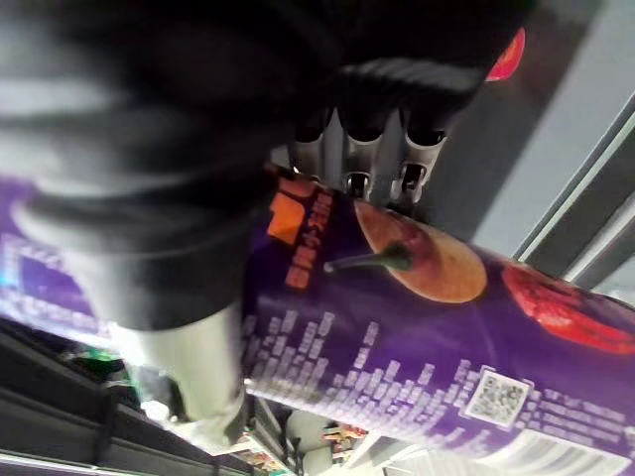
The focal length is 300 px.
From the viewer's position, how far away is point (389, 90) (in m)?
0.09

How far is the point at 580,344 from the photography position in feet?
0.30

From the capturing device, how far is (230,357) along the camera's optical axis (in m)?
0.07

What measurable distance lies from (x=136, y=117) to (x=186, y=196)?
1.3 centimetres

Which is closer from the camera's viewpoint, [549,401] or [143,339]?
[143,339]

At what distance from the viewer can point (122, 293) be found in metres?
0.06

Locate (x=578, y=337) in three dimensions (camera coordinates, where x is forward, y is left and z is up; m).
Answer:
(0.091, -0.082, -0.027)

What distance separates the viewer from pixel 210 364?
0.07 meters

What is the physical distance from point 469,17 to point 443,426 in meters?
0.10

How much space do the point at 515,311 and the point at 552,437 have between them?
0.04 m

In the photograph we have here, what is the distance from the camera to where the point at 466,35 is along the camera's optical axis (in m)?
0.07

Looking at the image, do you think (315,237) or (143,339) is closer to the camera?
(143,339)

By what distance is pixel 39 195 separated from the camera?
0.05 m

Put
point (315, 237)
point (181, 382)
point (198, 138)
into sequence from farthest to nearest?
point (315, 237) > point (181, 382) > point (198, 138)

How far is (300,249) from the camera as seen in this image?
88 mm

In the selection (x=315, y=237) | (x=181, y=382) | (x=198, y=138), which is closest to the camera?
(x=198, y=138)

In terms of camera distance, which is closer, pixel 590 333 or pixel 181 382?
pixel 181 382

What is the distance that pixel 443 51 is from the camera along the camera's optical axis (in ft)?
0.23

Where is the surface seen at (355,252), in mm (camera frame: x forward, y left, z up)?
(91, -14, -1)

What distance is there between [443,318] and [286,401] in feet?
0.17

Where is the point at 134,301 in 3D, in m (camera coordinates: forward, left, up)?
(0.058, 0.034, -0.010)

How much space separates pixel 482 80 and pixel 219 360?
0.329ft

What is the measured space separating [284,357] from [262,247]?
31 millimetres
